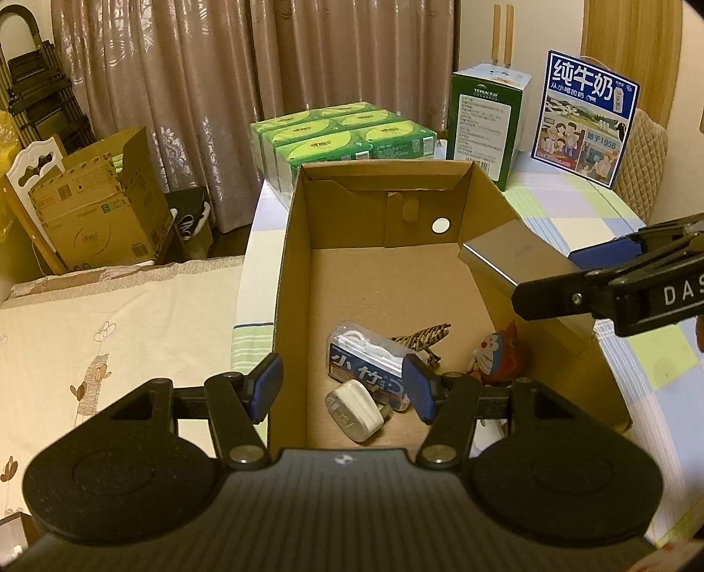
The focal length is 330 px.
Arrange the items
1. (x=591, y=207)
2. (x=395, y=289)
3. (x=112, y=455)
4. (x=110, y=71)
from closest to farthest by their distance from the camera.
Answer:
(x=112, y=455)
(x=395, y=289)
(x=591, y=207)
(x=110, y=71)

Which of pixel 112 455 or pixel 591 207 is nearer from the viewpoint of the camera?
pixel 112 455

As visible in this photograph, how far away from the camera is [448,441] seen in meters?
0.065

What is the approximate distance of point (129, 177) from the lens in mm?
792

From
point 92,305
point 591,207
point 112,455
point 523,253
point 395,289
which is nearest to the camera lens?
point 112,455

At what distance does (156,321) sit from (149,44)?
1.231 meters

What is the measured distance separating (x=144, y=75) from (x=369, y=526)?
169.2 centimetres

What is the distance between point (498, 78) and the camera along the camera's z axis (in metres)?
0.452

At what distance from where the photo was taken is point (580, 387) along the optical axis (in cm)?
18.3

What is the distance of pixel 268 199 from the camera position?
54.9 cm

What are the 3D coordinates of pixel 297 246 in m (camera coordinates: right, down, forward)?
(-0.045, -0.033, 0.316)

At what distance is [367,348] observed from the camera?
0.872 ft

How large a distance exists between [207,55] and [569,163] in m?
1.404

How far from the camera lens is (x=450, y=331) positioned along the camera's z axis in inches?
13.52

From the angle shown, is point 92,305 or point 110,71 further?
point 110,71

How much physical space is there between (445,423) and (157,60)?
1.638 meters

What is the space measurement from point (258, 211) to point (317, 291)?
0.215m

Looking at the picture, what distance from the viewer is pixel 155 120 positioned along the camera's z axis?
4.081 ft

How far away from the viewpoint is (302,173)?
1.176ft

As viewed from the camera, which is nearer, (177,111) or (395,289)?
(395,289)

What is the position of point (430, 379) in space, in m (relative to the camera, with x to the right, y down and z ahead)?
(0.030, 0.035, 0.109)

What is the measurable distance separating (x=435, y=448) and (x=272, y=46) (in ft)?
4.672

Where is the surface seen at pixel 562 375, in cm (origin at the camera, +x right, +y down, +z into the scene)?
(17.0, 7.4, 20.7)
